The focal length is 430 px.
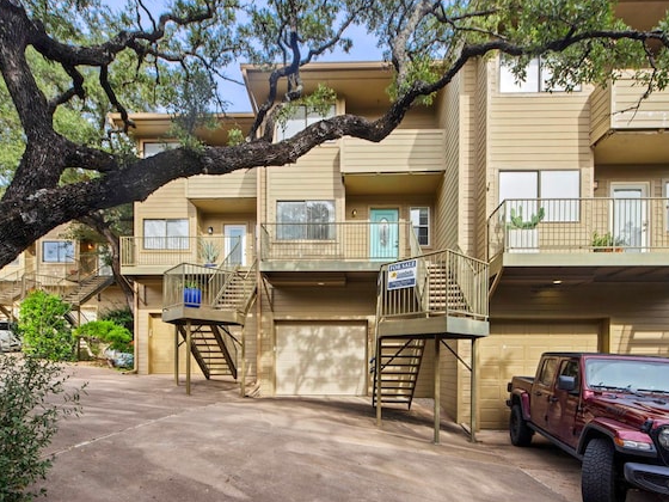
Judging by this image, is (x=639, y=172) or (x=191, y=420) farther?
(x=639, y=172)

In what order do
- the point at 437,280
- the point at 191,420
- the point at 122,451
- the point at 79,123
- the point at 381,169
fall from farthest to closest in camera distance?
the point at 79,123 → the point at 381,169 → the point at 437,280 → the point at 191,420 → the point at 122,451

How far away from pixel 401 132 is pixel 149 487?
35.1 ft

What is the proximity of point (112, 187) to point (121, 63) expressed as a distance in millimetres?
7832

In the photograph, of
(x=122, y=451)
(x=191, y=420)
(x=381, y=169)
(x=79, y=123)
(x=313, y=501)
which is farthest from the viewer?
(x=79, y=123)

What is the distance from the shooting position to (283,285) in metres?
12.8

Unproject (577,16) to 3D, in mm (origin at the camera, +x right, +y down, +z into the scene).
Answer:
(3837, -3704, 6728)

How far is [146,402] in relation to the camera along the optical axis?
941 centimetres

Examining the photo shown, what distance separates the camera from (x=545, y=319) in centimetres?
1016

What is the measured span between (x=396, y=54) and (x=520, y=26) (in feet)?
7.31

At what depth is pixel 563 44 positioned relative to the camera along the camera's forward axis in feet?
22.4

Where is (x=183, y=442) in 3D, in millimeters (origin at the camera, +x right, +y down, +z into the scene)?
(-2184, 2773, 6220)

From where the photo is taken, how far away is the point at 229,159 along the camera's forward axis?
580 cm

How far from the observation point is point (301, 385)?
42.5 ft

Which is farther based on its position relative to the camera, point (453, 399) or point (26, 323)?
point (26, 323)

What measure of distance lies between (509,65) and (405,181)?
4.30 metres

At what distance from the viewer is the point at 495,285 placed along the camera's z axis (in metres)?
9.10

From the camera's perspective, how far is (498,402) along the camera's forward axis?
1005 centimetres

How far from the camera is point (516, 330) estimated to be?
1023 centimetres

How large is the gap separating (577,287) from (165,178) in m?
9.31

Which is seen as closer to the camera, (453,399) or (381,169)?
(453,399)

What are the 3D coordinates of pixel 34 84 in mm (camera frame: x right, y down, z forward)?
(-3593, -1993, 5173)

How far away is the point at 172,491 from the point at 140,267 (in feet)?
38.1
